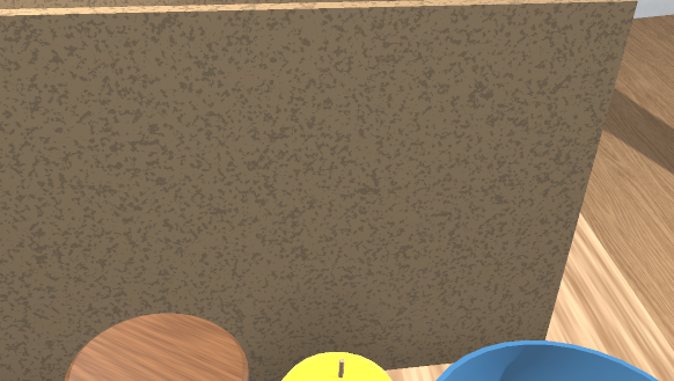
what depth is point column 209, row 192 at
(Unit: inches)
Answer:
14.0 inches
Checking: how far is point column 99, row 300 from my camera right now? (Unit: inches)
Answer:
14.8 inches
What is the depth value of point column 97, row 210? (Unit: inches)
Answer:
13.7 inches
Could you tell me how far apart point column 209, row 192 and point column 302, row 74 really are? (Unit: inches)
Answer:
2.9 inches
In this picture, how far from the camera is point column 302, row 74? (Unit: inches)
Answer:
13.0 inches
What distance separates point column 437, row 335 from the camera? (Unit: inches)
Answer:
17.2 inches
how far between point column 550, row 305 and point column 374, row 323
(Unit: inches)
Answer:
4.1 inches
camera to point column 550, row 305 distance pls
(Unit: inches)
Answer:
17.4 inches
